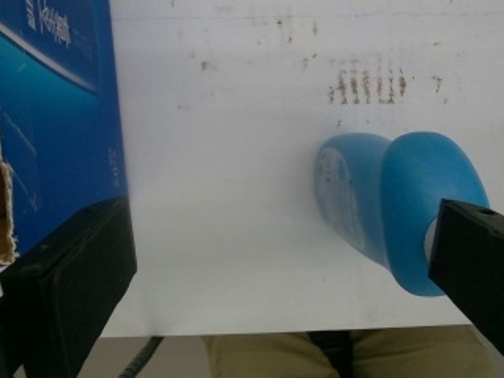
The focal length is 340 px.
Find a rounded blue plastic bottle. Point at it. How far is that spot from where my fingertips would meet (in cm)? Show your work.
Where the fingertips would meet: pixel (276, 212), depth ≈ 11.4 cm
Rounded blue plastic bottle: pixel (385, 180), depth ≈ 17.0 cm
Ahead = object depth − fingertip depth = 17.0 − 11.4 = 5.6 cm
Right of the fingertips ≈ 5.9 cm
Down from the fingertips ≈ -1.2 cm
Straight-line distance = √(ahead² + right² + down²) = √(5.6² + 5.9² + (-1.2)²) = 8.2 cm
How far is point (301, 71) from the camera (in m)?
0.307
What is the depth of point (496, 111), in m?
0.319
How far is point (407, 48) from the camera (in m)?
0.308
